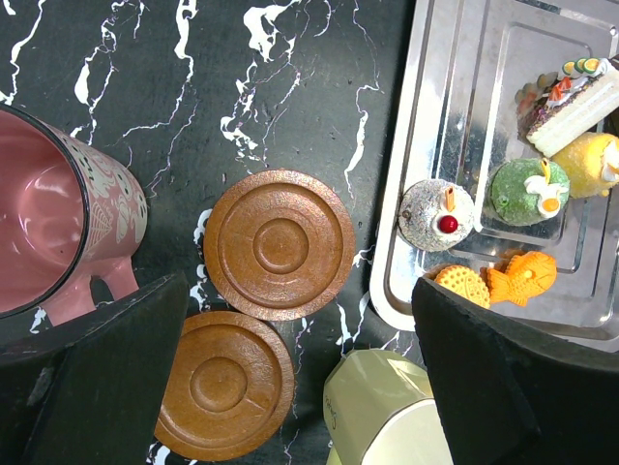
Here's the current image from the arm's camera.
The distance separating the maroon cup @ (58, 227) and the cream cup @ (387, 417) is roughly twenty-three centimetres.
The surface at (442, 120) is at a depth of thirty centimetres.
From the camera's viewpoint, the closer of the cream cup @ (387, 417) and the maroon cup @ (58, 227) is the cream cup.
